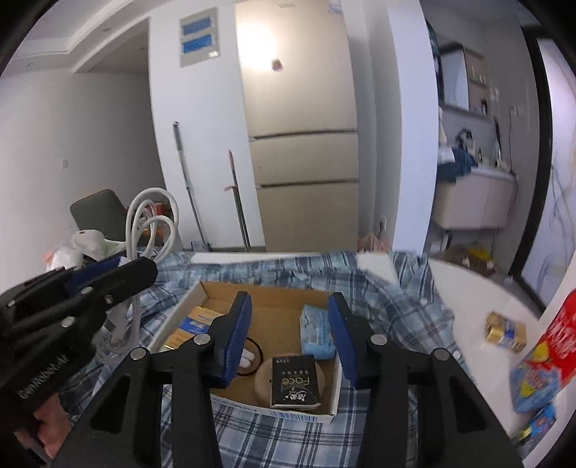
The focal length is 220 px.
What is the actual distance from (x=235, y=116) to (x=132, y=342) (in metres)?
1.611

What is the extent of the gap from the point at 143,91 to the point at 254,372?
154.46 inches

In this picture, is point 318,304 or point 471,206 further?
point 471,206

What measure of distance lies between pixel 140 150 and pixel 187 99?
189.1cm

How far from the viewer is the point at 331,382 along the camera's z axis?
22.2 cm

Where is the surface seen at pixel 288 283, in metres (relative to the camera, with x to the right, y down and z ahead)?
(0.002, 0.078, 0.395)

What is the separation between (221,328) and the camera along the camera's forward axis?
87mm

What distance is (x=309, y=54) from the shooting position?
0.752m

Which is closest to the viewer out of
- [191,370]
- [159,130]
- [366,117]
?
[191,370]

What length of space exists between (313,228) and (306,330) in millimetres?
931

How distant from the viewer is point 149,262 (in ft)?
0.373

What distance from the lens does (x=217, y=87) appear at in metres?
1.266

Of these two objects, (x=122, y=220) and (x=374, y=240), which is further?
(x=374, y=240)

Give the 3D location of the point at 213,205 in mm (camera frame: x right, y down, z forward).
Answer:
(-602, -291, 1733)

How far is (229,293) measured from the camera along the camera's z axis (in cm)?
35.9

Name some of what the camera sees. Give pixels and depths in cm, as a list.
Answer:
- open cardboard box [212, 288]: 36.3 cm

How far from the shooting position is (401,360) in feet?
0.208

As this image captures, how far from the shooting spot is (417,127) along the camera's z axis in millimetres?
916
